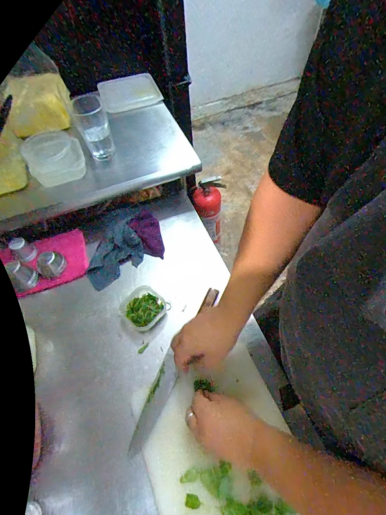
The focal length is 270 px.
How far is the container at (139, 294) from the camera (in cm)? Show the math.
Edges: (158, 294), (130, 325)
Actual span ≈ 9.1 cm
Span in the image = √((158 - 130)² + (325 - 294)²) = 42 px
Distance from the camera = focal length · actual span / span in the image = 270 · 9.1 / 42 = 58.5 cm
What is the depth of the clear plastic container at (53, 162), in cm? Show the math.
Edges: (27, 166), (82, 150)
Actual span ≈ 14.3 cm
Span in the image = √((82 - 27)² + (166 - 150)²) = 57 px
Distance from the camera = focal length · actual span / span in the image = 270 · 14.3 / 57 = 67.7 cm
